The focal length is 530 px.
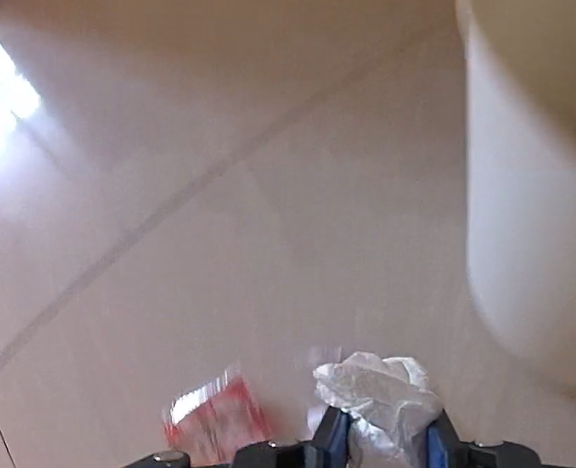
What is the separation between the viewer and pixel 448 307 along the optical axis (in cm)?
40.2

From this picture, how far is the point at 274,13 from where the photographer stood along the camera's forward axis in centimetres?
62.0

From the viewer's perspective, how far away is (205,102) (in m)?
0.563

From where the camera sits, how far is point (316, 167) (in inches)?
19.36

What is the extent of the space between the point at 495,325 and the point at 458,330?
3.7 cm

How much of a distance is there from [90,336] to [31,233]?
155mm

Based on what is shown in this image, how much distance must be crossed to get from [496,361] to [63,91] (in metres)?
0.594

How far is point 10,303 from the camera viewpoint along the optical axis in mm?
494

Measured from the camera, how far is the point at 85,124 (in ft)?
1.936

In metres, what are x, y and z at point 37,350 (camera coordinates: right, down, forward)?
(-0.243, 0.101, 0.462)

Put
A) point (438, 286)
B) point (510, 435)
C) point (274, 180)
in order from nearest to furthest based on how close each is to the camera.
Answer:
1. point (510, 435)
2. point (438, 286)
3. point (274, 180)

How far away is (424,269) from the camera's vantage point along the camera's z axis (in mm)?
422

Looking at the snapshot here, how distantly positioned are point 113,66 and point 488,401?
0.573m

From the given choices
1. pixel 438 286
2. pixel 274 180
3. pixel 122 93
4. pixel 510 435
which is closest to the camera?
pixel 510 435

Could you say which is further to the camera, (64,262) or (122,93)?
(122,93)

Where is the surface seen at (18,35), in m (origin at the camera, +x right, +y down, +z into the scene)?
(-0.449, -0.327, 0.743)

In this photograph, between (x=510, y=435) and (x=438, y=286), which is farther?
(x=438, y=286)

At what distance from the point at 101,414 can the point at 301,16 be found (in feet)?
1.582

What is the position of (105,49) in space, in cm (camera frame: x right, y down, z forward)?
(-25.0, -24.7, 65.5)

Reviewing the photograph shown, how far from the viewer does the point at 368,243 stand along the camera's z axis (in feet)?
1.454

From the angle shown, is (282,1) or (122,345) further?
(282,1)

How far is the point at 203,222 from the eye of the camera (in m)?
0.487

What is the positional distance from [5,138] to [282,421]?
20.13 inches
